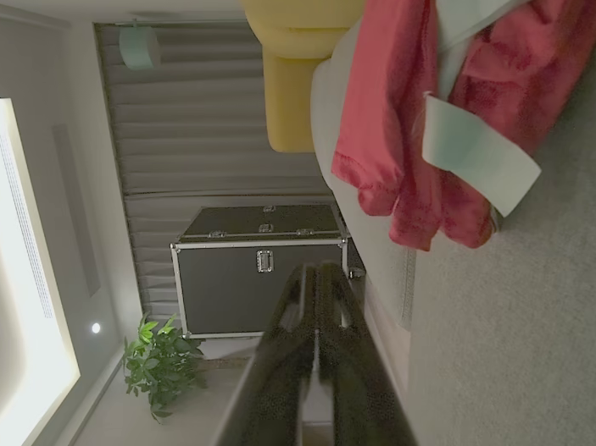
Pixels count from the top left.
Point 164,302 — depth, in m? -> roughly 4.170 m
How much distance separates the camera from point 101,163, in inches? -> roughly 146.1 in
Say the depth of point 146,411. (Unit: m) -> roughly 3.358 m
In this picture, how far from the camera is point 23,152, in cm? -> roughly 284.7 cm
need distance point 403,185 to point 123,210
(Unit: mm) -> roughly 3970 mm
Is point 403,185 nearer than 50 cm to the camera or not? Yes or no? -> yes
